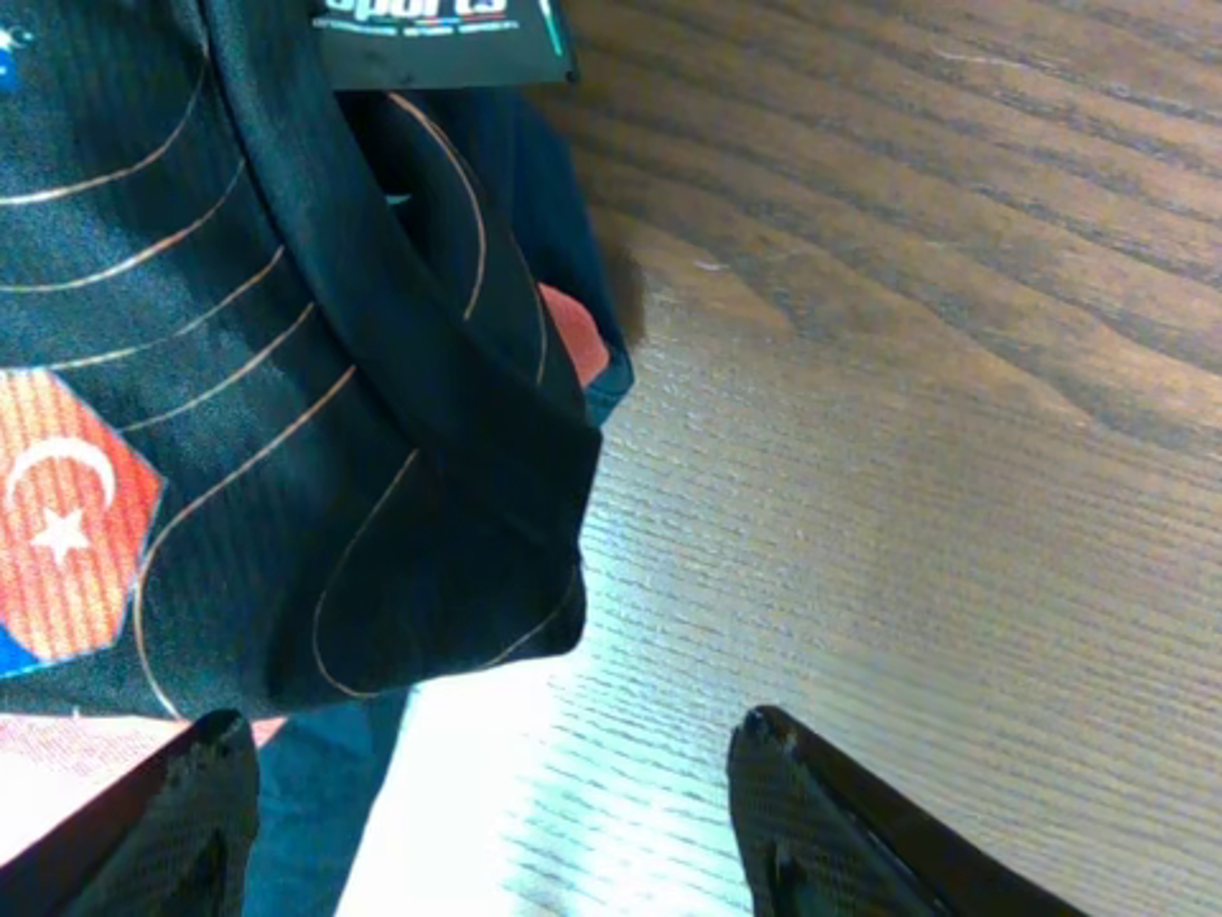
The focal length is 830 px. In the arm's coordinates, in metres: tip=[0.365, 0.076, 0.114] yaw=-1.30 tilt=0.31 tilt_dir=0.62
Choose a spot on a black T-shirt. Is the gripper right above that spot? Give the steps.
Black T-shirt: pixel (184, 332)
Going straight down, the gripper lands at: (503, 685)
Offset right in the image ≈ -0.041 m
Offset up in the image ≈ 0.047 m
Image right, in the arm's axes = (cos(yaw), sin(yaw)) = (cos(-1.30), sin(-1.30)) = (0.267, -0.964)
Image up, in the arm's axes = (-sin(yaw), cos(yaw)) = (0.964, 0.267)
Move = offset right * image right + offset up * image up = -0.041 * (0.267, -0.964) + 0.047 * (0.964, 0.267) = (0.034, 0.052) m
Target = tip + move = (0.365, 0.076) + (0.034, 0.052) = (0.399, 0.128) m
Length of the move = sqrt(0.034^2 + 0.052^2) = 0.062 m
Lined up (within 0.02 m)? 0.062 >= 0.02, so no
